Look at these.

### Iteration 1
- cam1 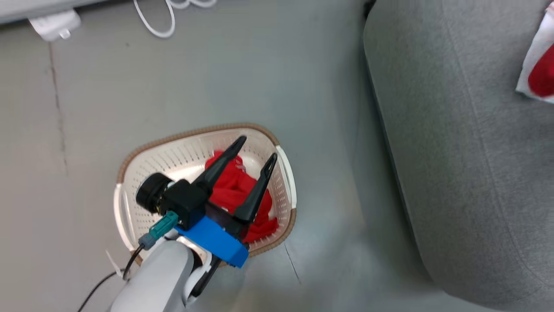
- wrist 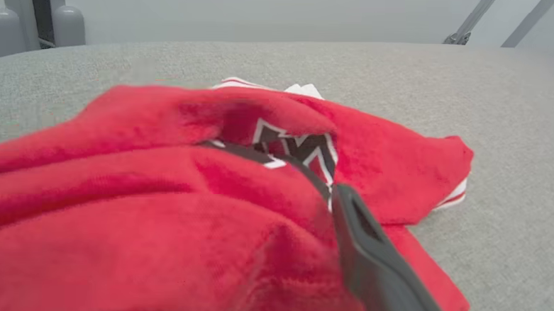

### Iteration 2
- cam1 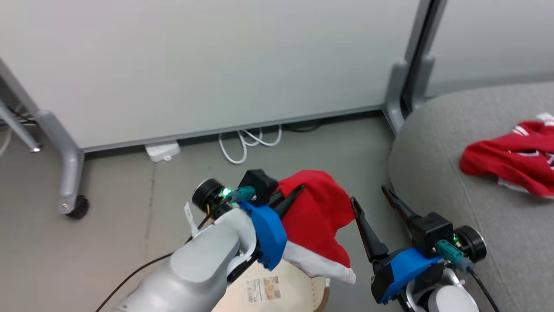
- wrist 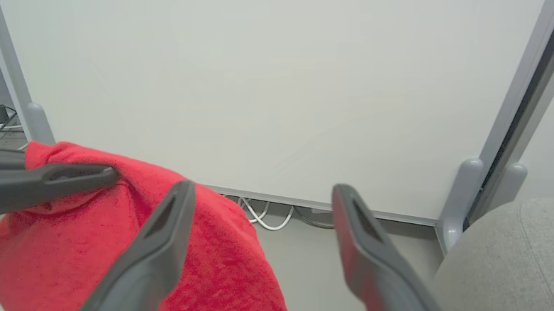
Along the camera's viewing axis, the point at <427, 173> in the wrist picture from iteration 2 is 692mm out.
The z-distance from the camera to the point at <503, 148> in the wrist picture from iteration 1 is 317mm.
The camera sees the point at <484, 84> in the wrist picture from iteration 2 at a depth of 585mm.
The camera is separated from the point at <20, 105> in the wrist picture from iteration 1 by 206mm.
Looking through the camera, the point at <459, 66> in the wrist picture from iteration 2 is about 578mm away.
